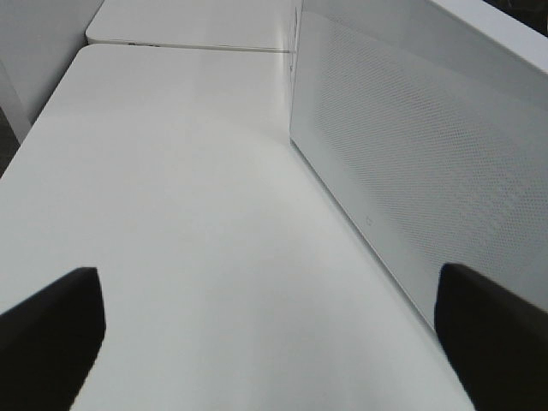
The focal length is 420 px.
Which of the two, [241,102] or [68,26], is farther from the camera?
[68,26]

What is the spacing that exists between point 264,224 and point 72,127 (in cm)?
29.2

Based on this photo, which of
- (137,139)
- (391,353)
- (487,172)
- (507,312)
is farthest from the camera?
(137,139)

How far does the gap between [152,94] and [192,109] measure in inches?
2.65

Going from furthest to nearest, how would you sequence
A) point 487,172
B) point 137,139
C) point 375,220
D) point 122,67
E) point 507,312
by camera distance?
1. point 122,67
2. point 137,139
3. point 375,220
4. point 487,172
5. point 507,312

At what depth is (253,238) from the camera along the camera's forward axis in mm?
431

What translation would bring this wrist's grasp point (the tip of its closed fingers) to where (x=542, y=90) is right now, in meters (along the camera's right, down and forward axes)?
(0.138, -0.081, 0.097)

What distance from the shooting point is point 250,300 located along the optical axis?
1.261ft

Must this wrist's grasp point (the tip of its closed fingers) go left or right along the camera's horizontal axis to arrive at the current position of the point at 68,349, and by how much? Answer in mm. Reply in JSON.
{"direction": "left", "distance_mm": 48}

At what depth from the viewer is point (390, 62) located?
1.047ft

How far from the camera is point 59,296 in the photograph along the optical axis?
9.8 cm

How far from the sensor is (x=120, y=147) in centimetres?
52.2

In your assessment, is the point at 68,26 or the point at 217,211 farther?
the point at 68,26

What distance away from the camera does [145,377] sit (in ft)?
1.11

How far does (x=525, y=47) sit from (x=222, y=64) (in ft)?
1.59

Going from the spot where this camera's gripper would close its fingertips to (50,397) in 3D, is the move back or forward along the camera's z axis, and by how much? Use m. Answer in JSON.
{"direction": "back", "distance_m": 0.027}

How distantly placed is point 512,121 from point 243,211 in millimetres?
280

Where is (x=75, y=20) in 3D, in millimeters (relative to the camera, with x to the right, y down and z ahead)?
(-311, -264, 675)

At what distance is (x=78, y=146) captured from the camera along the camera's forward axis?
521 mm

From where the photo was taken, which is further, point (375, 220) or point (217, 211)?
point (217, 211)

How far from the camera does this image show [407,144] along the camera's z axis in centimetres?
32.8

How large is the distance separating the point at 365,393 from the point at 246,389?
9.3cm

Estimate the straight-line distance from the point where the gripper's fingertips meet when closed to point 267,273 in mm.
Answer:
288

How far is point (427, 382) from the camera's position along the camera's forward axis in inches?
13.37

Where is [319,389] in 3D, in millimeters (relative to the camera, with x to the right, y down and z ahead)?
(37, 159, 334)

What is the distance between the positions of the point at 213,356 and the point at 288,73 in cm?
42.8

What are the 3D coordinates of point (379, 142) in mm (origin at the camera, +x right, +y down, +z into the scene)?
(91, -38, 360)
